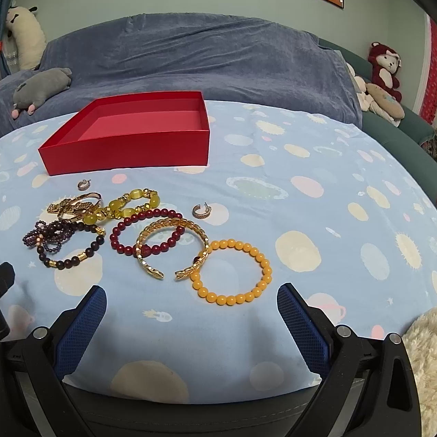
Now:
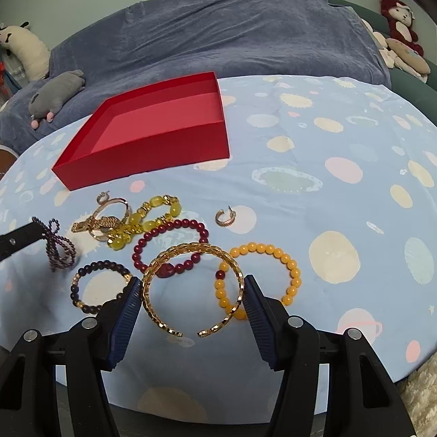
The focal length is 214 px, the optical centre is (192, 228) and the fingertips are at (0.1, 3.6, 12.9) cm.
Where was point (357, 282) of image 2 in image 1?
[318, 272]
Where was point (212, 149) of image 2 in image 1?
[193, 155]
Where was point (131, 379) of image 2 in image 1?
[103, 355]
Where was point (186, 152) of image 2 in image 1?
[169, 154]
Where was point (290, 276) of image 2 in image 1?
[261, 268]
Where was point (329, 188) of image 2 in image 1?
[294, 198]
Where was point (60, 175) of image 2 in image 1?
[44, 157]
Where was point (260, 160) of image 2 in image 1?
[234, 170]
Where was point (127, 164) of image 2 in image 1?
[112, 157]
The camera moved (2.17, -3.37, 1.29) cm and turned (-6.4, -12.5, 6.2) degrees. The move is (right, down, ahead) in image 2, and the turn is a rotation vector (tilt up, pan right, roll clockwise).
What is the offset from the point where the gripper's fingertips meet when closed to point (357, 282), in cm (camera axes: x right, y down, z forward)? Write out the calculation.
Match in image 1: (318, 272)
Lens distortion: too large to triangulate
Depth: about 12.5 cm
Right of the camera: about 12.8 cm
Down from the camera: about 4.1 cm
Offset = (right, down, depth) - fingertips = (12.8, 4.1, 12.5) - (0.1, 3.6, 12.9) = (12.7, 0.5, -0.4) cm
Between the fingers? no
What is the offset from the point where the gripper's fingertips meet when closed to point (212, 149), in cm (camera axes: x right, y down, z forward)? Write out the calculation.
Match in image 1: (193, 155)
Lens distortion: small
Without the rotation = (193, 155) rotated by (6.4, 12.5, -6.2) degrees = (232, 123)
Disparity in y = 123 - 149 = -26 px
Pixels from centre = 123 - 228 = -105 px
Depth = (focal length * move down - pixels from centre * move ahead) / disparity = (214 * (-3.37) - (-105) * 1.29) / (-26) = (-721.18 - (-135.45)) / (-26) = -585.73 / (-26) = 22.5 cm
Right of the camera: about 2.3 cm
Down from the camera: about -8.8 cm
Offset = (right, down, depth) - fingertips = (2.3, -8.8, 22.5) - (0.1, 3.6, 12.9) = (2.2, -12.4, 9.6) cm
Between the fingers? no
